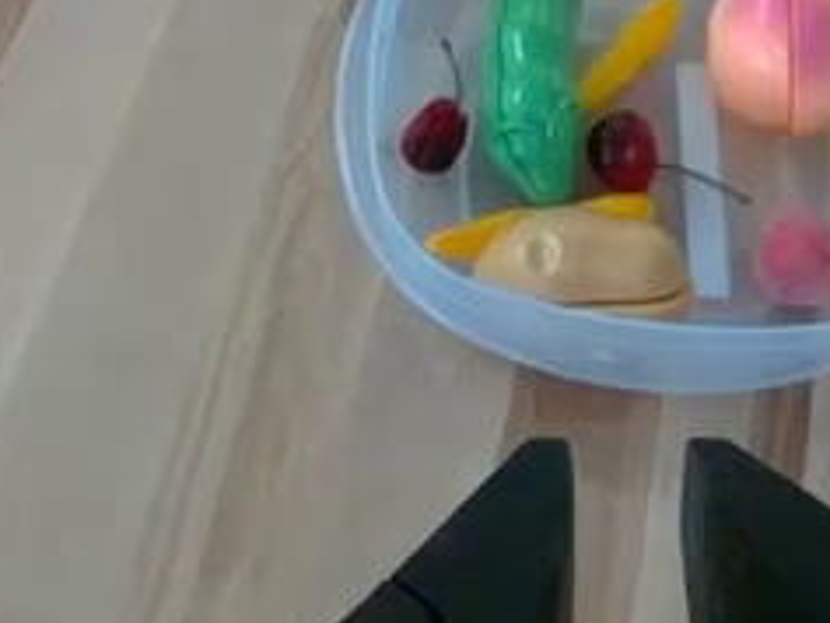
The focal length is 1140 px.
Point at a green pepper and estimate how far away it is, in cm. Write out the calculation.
Pixel: (530, 113)
Opposite edges: (485, 80), (572, 80)
Size in pixels = 572 - 485 = 87 px
Real size ≈ 2.6 cm
Depth = focal length × real size / size in pixels = 1140 × 2.6 / 87 = 34.1 cm
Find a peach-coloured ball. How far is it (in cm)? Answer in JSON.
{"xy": [789, 22], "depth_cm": 33.7}
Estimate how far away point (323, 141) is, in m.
0.352
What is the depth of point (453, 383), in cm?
32.2
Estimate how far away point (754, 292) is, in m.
0.342
